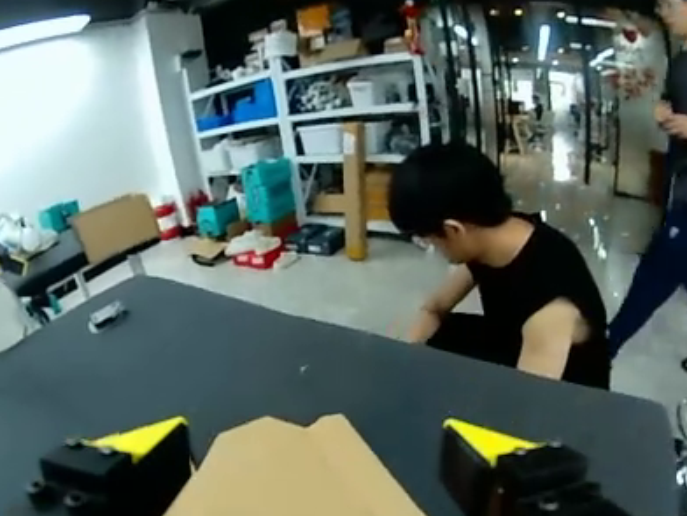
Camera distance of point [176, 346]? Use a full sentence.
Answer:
Along the camera's viewing axis, point [176, 346] is 576 millimetres out.
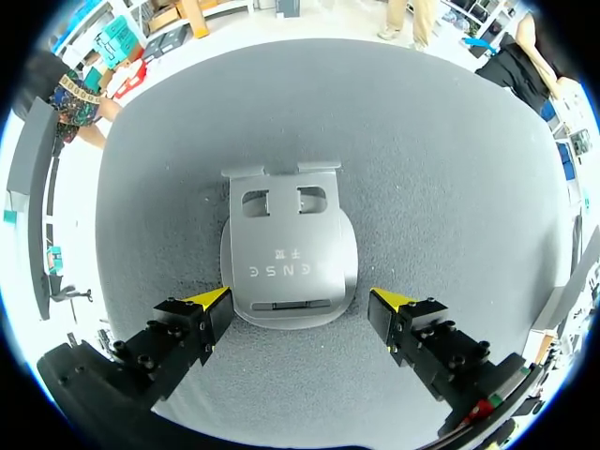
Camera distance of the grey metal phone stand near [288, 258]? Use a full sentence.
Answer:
Along the camera's viewing axis, the grey metal phone stand near [288, 258] is 98 millimetres out.
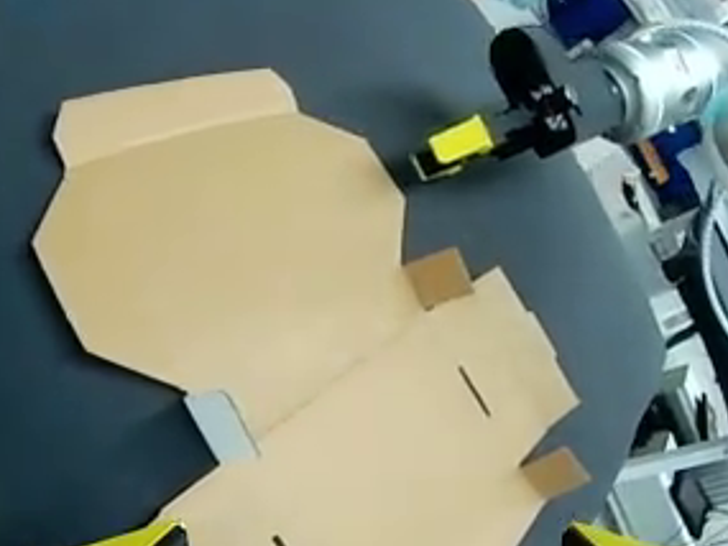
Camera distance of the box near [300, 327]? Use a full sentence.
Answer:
Along the camera's viewing axis, the box near [300, 327] is 312 millimetres out.
